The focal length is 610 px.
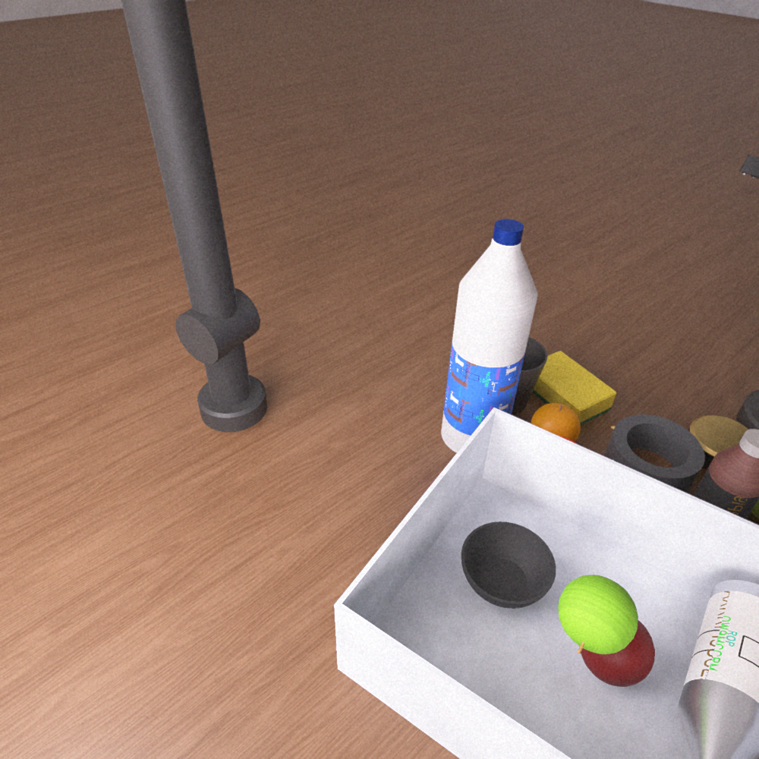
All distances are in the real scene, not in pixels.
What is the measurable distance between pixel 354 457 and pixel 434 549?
0.558 feet

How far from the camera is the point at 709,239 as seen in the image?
4.235 feet

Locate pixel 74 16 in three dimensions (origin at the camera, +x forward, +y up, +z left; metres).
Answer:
(2.923, 1.753, 1.471)

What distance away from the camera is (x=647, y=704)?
1.859 feet

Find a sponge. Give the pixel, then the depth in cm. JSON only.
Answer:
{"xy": [573, 388], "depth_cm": 85.9}

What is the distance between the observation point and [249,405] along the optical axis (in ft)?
2.68

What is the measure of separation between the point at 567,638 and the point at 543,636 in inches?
0.96

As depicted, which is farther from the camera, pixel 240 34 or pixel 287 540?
pixel 240 34

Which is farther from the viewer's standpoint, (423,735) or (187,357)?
(187,357)

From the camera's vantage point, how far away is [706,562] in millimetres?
637

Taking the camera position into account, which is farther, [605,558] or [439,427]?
[439,427]

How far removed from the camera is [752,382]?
3.055ft

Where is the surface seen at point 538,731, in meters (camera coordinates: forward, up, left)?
(0.547, -0.318, -0.144)

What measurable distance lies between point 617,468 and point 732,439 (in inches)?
10.09

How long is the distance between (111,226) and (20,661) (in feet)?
3.08

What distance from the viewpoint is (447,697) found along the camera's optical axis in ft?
1.57

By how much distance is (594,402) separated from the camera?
0.84 meters

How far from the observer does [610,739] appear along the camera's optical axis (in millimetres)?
543
